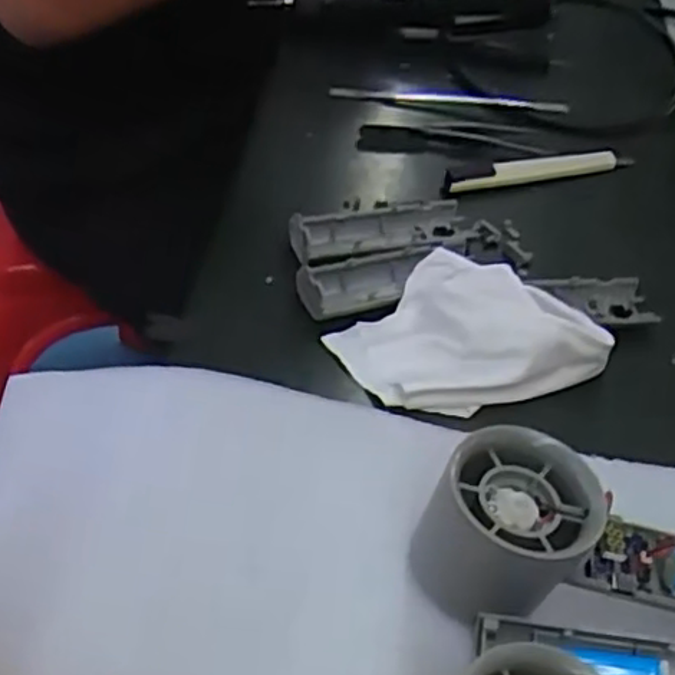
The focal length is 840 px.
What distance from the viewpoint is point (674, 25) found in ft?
2.505

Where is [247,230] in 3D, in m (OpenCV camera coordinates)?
(-0.087, -0.097, 0.799)

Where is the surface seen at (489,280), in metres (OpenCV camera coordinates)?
(0.075, -0.026, 0.440)

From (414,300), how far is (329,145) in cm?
32.5

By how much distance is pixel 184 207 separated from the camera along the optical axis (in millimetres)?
796

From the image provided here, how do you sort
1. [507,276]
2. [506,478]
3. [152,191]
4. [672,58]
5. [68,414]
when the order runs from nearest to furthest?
[506,478], [68,414], [507,276], [672,58], [152,191]

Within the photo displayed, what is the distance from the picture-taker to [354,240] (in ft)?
1.565

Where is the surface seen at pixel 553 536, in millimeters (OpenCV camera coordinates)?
(76, 72, 298)

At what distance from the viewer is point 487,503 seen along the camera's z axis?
303 mm

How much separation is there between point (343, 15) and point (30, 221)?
0.380 meters

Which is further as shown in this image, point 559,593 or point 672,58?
point 672,58

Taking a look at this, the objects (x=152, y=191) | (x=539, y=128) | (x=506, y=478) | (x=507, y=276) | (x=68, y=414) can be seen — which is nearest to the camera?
(x=506, y=478)

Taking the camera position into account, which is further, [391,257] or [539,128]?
[539,128]

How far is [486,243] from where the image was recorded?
1.674 ft

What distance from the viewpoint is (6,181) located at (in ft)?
2.712

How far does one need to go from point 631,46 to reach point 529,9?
85 mm

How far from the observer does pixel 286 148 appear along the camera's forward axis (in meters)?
0.747

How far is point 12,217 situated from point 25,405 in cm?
51.6

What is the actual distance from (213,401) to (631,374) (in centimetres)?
21.8

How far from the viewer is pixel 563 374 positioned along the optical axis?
426 millimetres

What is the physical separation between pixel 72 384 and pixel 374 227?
19.9 centimetres

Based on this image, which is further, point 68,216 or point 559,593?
point 68,216

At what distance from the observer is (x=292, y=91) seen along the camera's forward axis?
0.709m
